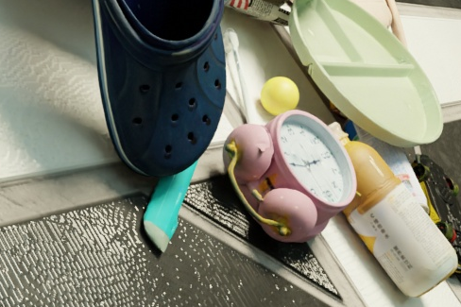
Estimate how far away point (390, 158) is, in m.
0.932
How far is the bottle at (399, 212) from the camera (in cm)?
87.2
